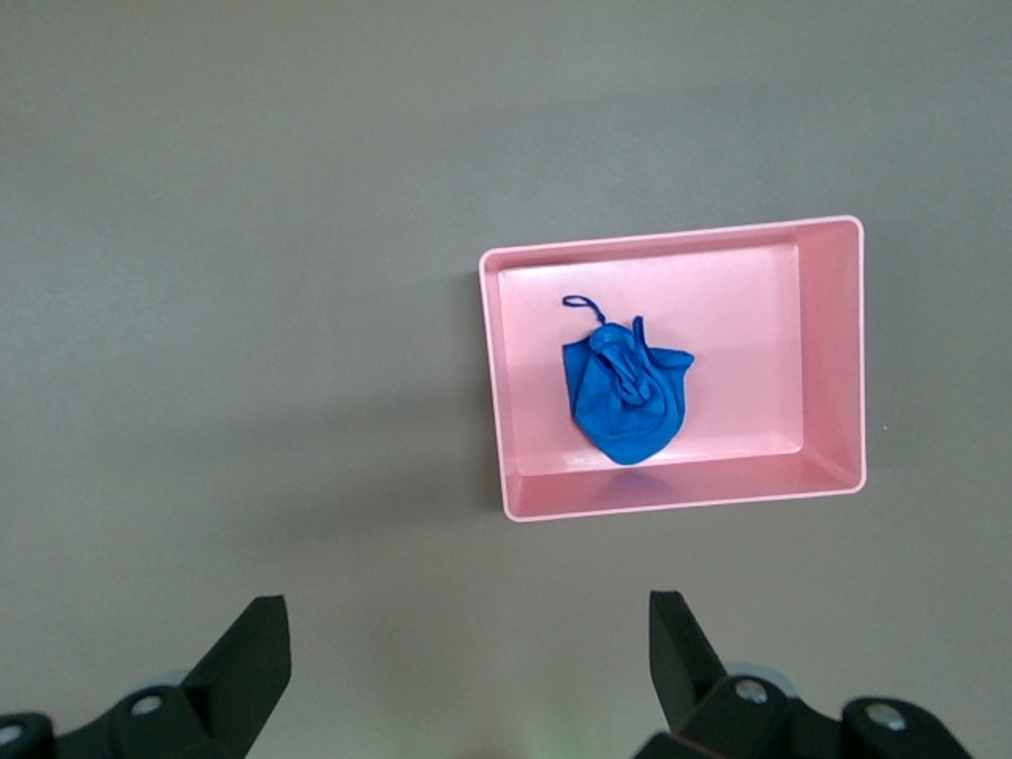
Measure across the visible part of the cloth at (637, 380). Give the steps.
True span: about 11.6 cm
Opposite edges: (566, 380), (685, 380)
Span in pixels = 685 - 566 = 119 px
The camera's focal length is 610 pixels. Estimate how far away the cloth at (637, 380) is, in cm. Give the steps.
Distance from the camera = focal length * true span / span in pixels = 610 * 11.6 / 119 = 59.5 cm
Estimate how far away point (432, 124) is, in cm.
58.6
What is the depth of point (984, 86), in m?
0.566
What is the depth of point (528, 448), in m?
0.636
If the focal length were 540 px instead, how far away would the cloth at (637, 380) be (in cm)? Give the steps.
Distance from the camera = focal length * true span / span in pixels = 540 * 11.6 / 119 = 52.6 cm
